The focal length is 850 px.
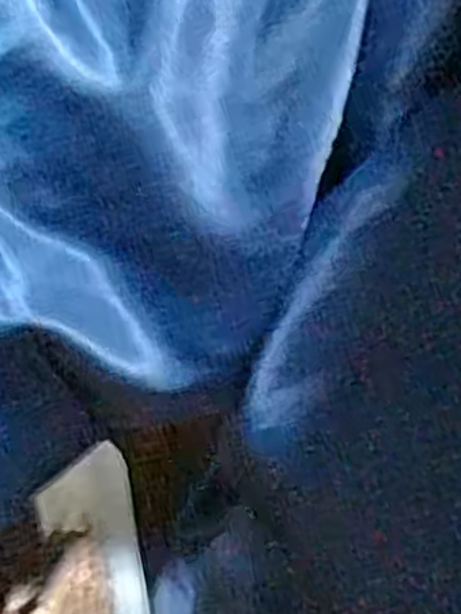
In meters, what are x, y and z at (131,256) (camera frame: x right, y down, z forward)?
(-0.024, -0.012, 0.195)

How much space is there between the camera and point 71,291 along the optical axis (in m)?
0.197

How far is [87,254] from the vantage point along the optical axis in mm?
194

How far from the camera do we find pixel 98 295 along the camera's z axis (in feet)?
0.653

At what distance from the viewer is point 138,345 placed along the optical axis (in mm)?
205

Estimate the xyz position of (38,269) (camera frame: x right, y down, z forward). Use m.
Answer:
(-0.045, -0.009, 0.193)

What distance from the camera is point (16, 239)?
19.0 cm

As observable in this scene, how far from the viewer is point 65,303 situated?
198 millimetres

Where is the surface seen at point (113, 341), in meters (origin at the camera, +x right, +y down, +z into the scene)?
(-0.029, 0.008, 0.204)

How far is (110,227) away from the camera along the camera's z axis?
7.56 inches

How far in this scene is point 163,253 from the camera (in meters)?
0.195

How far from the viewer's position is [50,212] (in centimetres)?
18.9
